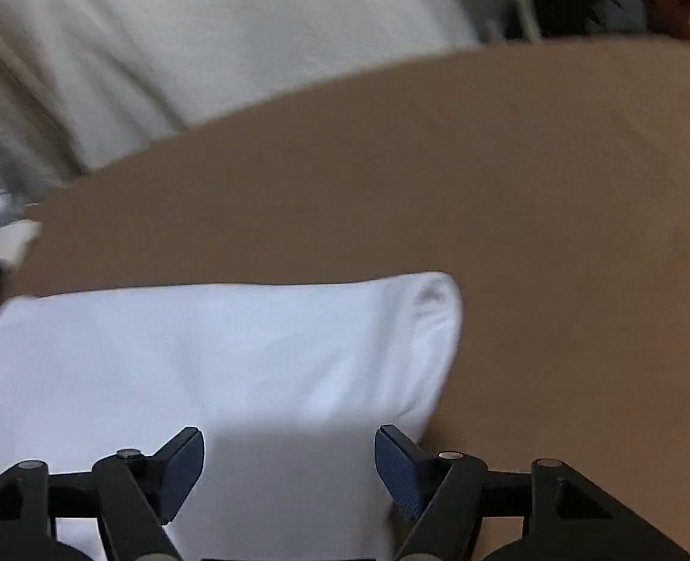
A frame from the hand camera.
Give me the depth of the brown worktop at column 563, row 218.
A. 9.2in
B. 1.9in
C. 4.2in
A.
How much farther off is the pale curtain at column 233, row 20 than point column 86, row 443?
A. 14.1in
B. 6.9in
A.
Is distance camera to point column 21, row 440 smaller than 20in?
A. No
B. Yes
B.
What distance separates point column 572, row 361 from the camera?
A. 4.2in
B. 7.2in
C. 1.5in
D. 2.5in
B.
Q: distance between the pale curtain at column 233, row 20 and the brown worktop at column 563, row 218?
A. 49.6in
B. 24.0in
B.
Is point column 467, row 327 farther from the camera than point column 64, row 83?
A. Yes
B. No
B.
Which one is more in the foreground, point column 485, row 492 or point column 138, row 384?
A. point column 138, row 384
B. point column 485, row 492
B.
